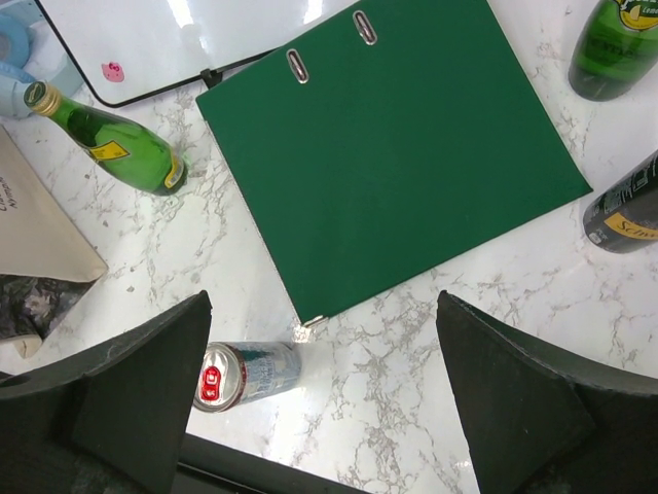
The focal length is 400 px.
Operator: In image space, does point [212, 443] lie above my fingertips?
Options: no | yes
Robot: no
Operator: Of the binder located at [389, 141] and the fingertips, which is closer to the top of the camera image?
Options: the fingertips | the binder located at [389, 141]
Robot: the binder located at [389, 141]
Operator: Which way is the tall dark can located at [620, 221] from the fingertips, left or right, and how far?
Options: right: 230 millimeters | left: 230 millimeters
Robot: right: 230 millimeters
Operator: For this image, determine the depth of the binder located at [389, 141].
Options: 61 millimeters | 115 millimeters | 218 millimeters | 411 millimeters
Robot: 411 millimeters
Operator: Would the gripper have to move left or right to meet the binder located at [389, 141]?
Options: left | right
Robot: right
